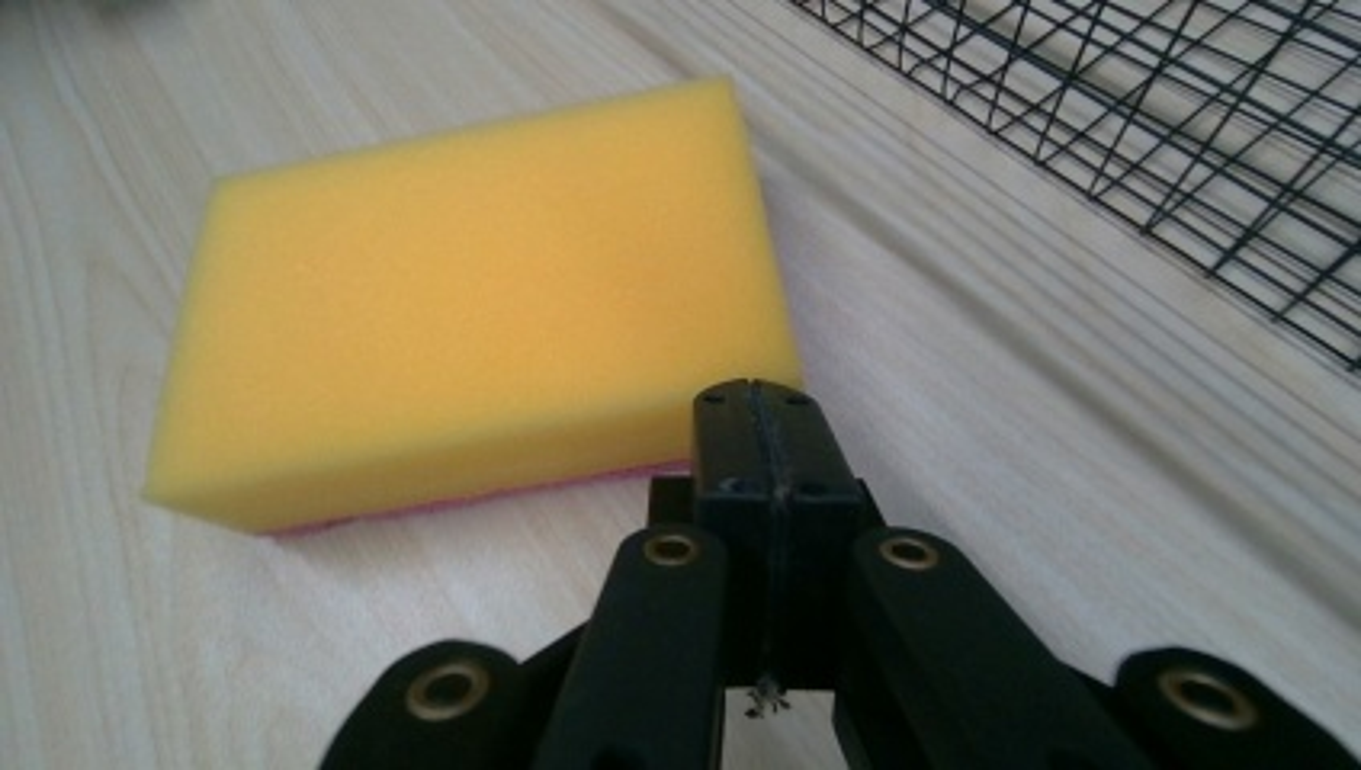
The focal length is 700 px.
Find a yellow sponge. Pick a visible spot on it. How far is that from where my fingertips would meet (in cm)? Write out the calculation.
Where the fingertips would meet: pixel (734, 425), depth ≈ 11.2 cm
Yellow sponge: pixel (479, 293), depth ≈ 12.3 cm
Forward = object depth − fingertip depth = 12.3 − 11.2 = 1.1 cm
Right of the fingertips ≈ -4.4 cm
Down from the fingertips ≈ -2.3 cm
Total distance = √(forward² + right² + down²) = √(1.1² + (-4.4)² + (-2.3)²) = 5.1 cm
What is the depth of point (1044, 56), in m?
0.16
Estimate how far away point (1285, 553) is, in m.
0.11
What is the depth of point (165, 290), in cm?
17.4
